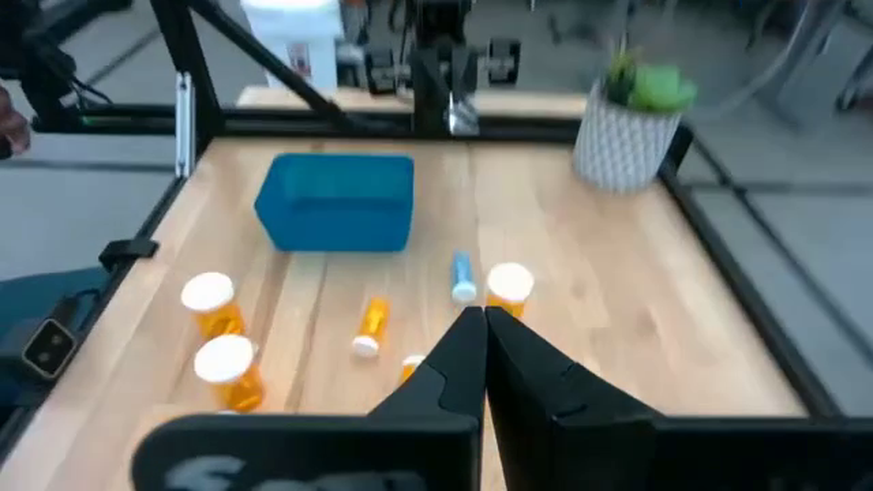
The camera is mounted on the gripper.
Query: One person says the white cap seen at (208, 292) is left of the pale round cap seen at (510, 278) in the camera view; another says right. Which word did the mistaken person use: right or left? Answer in JSON.
Result: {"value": "right"}
Query: Nudge the white cap seen at (208, 292) a little rightward in the picture: are the pale round cap seen at (510, 278) and the white cap seen at (208, 292) then closer together or further apart? Answer in JSON.
Result: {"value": "closer together"}
